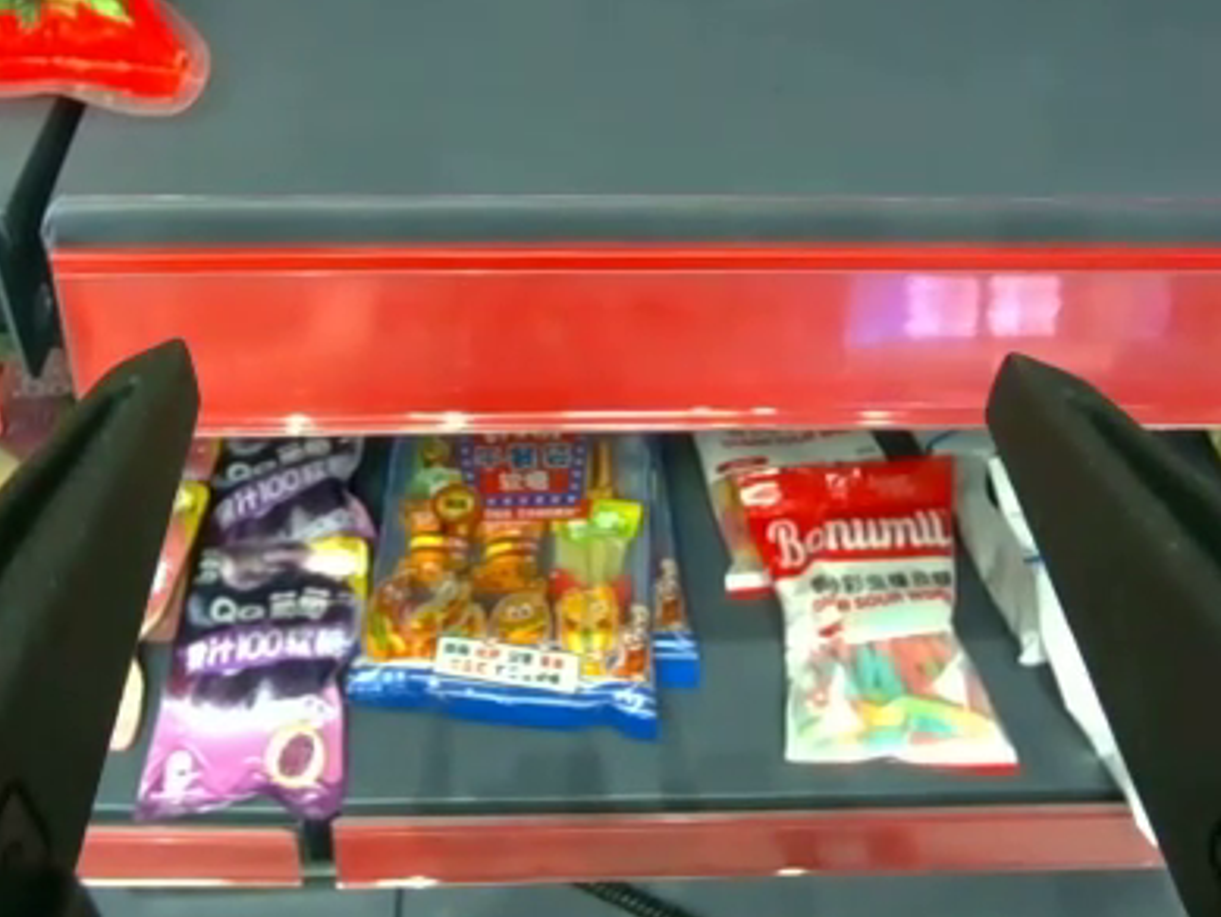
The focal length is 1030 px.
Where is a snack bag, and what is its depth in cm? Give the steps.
Location: (849, 519)
Edges: (850, 467), (900, 758)
Size in pixels = sqrt((900 - 850)^2 + (758 - 467)^2) = 295 px
True size: about 16.5 cm
Depth = focal length * true size / size in pixels = 1030 * 16.5 / 295 = 57.6 cm
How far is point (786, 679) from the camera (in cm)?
55.0
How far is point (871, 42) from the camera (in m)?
0.24
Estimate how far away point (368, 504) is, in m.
0.60
